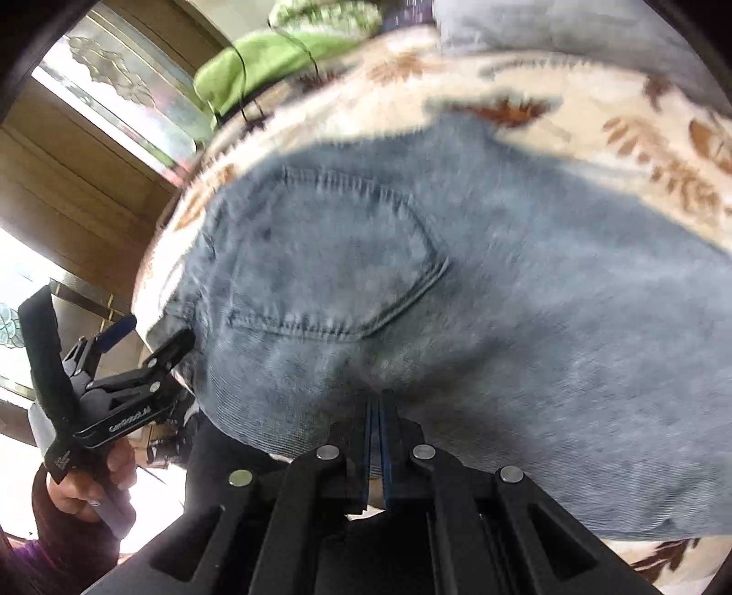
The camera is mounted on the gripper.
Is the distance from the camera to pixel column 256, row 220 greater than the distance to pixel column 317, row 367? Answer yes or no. yes
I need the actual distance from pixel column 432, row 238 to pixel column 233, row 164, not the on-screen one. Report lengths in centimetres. ~39.1 cm
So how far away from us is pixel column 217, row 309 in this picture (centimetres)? ~17.7 cm
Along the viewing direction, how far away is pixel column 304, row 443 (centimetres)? ~12.7 cm
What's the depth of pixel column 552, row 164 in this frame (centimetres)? ~12.4 cm
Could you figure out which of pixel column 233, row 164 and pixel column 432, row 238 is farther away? pixel column 233, row 164
